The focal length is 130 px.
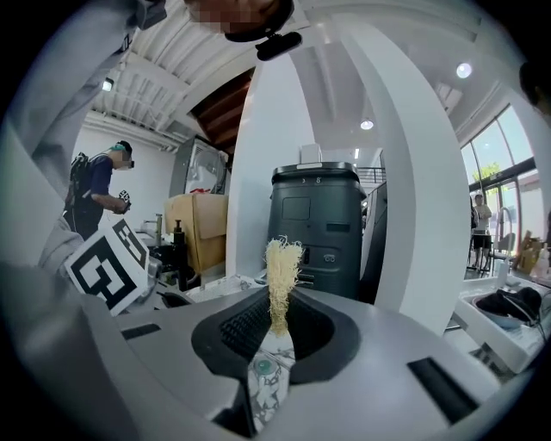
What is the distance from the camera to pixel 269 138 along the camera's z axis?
1.09 m

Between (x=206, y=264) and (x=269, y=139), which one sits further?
(x=269, y=139)

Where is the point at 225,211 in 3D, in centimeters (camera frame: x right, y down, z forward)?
(-36.2, -8.0, 83.7)

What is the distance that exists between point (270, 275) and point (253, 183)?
90.6cm

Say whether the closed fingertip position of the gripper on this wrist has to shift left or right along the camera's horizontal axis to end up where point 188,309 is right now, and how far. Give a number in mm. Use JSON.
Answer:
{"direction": "left", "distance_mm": 42}

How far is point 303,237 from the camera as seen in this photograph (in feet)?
2.23

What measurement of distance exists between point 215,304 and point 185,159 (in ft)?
6.33

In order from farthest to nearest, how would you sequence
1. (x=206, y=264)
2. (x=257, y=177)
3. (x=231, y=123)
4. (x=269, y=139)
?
(x=231, y=123), (x=269, y=139), (x=257, y=177), (x=206, y=264)

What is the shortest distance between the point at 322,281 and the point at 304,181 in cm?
55.0

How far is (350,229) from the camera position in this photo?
60.3 cm

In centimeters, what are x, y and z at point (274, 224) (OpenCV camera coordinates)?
(-2.8, 0.6, 77.8)

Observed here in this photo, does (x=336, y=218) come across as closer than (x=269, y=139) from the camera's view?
Yes

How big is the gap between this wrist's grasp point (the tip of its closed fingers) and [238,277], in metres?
0.38

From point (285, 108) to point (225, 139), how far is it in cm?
124.8

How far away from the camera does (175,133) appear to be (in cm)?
198.1

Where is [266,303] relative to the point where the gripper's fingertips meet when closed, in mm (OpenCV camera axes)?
(-3, 11, -13)

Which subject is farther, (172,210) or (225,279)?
(172,210)

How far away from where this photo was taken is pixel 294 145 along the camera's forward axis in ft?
5.67

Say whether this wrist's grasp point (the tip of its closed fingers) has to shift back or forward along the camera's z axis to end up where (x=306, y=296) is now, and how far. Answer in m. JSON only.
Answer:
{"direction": "back", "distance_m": 0.022}

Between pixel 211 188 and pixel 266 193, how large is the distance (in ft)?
3.23

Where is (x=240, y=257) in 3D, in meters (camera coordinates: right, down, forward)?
(-0.252, 0.229, 0.823)

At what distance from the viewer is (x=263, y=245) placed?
1.05 meters

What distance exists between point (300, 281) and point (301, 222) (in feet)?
1.05

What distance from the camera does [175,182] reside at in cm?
143.5

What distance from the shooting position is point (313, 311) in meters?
0.07

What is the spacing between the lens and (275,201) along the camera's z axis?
78.4cm

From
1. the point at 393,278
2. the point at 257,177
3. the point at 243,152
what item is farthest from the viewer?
the point at 257,177
